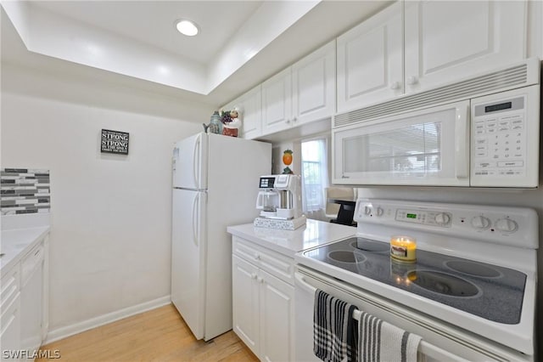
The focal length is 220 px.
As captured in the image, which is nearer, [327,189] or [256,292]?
[256,292]

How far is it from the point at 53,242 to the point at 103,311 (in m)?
0.78

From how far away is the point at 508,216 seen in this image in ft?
3.11

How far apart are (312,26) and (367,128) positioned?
0.72 metres

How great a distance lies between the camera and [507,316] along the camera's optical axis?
1.99 feet

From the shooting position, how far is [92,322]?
2.02 metres

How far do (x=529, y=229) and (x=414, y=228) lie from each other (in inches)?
16.0

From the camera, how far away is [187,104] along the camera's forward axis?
258 cm

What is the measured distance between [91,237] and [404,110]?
8.65ft

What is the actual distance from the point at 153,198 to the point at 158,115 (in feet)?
2.89

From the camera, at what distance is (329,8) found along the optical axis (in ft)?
3.97

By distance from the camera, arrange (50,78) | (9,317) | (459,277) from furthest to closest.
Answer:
(50,78)
(9,317)
(459,277)

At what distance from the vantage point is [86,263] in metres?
2.03

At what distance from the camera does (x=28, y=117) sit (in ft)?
6.02

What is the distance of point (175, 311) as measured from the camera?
2.29 metres

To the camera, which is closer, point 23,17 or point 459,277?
point 459,277

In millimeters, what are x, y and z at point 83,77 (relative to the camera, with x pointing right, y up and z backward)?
(-1711, 938, -2039)

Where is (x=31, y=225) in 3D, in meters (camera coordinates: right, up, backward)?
(-1.94, -0.36, -1.81)

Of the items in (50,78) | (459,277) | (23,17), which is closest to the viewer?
(459,277)

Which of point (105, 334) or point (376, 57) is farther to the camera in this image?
point (105, 334)

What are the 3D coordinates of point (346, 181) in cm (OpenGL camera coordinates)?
(44, 0, -131)

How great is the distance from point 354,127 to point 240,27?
130 cm

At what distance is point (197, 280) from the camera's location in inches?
72.0
